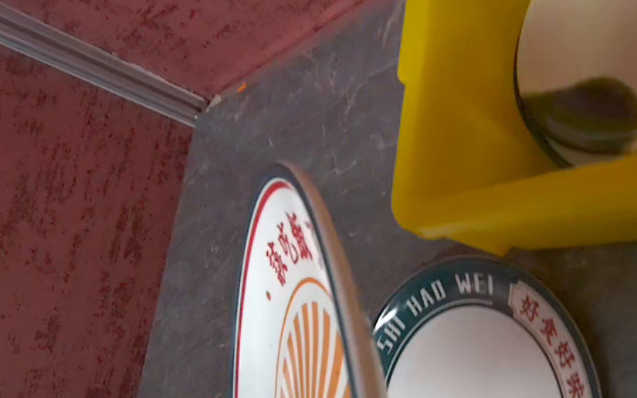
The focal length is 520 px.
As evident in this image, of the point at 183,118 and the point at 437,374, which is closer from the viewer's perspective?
the point at 437,374

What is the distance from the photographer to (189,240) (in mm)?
721

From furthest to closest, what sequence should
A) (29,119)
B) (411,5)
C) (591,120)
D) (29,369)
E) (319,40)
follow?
(29,119) → (29,369) → (319,40) → (411,5) → (591,120)

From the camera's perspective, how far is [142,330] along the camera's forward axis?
2.603 feet

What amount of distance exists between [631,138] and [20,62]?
0.76 metres

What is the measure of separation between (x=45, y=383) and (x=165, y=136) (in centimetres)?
36.6

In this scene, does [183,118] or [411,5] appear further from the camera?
[183,118]

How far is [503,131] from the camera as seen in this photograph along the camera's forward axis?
29.6 cm

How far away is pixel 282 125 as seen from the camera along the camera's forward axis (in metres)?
0.60

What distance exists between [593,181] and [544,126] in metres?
0.11

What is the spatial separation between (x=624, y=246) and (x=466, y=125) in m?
0.10

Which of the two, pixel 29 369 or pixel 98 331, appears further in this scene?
pixel 98 331

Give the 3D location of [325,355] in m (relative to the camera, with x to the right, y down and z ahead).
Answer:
(0.003, 0.047, 0.164)

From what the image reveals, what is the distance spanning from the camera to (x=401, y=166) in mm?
255

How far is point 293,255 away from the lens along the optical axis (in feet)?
0.56

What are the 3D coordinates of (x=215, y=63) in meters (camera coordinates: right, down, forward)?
(-0.134, -0.168, 0.758)

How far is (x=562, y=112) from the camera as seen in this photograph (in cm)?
26.3

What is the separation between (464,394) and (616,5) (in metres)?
0.22

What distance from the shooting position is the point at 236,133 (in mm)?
692

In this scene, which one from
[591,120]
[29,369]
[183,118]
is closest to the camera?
[591,120]

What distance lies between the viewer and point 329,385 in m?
0.16

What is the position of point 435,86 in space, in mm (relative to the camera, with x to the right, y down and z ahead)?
(62, -53, 269)

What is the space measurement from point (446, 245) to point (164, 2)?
18.18 inches
